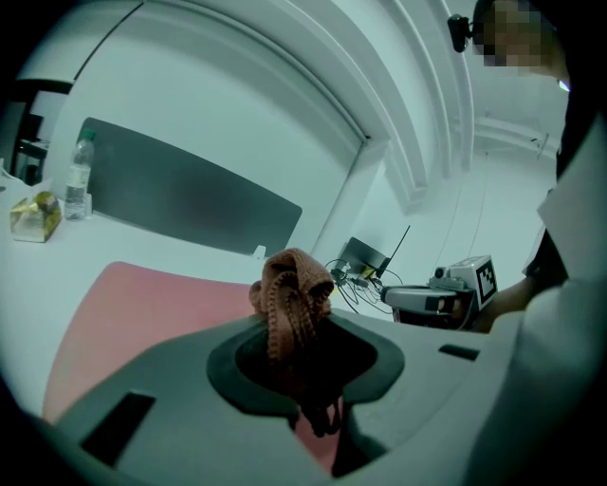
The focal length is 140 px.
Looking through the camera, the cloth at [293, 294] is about 0.095 meters away.
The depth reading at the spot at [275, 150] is 0.667 meters.
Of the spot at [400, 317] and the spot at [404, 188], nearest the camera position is the spot at [400, 317].
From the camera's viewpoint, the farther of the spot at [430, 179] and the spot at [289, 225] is the spot at [430, 179].
